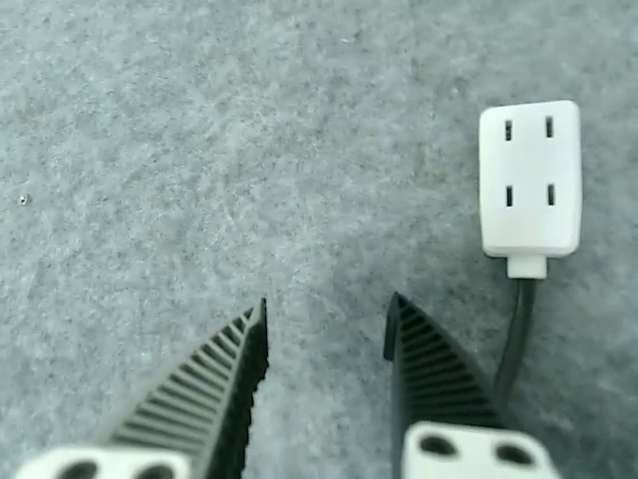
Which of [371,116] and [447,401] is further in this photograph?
[371,116]

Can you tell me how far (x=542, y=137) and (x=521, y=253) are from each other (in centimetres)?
3.7

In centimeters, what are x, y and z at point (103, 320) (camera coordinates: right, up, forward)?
(-9.1, -3.4, 19.2)

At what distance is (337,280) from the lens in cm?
17.1

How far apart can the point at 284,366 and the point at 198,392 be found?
0.256ft

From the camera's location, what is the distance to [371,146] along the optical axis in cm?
18.5

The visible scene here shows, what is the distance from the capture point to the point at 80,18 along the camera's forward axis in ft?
0.85

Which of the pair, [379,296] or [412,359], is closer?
[412,359]

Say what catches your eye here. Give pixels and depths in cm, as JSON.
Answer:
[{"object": "white outlet socket", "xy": [528, 179], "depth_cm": 14.3}]

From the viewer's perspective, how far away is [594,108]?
16.7cm

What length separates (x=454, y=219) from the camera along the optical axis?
0.548 ft

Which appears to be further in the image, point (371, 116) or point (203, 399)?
point (371, 116)

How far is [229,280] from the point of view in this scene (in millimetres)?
183

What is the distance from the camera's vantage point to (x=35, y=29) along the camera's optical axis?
26.7cm

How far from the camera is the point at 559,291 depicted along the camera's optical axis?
15.0cm

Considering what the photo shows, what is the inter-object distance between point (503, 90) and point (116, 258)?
0.583 feet

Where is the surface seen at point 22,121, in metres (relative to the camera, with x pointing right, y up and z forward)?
(-0.160, 0.065, 0.245)

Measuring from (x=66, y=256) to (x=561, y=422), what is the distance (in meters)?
0.21
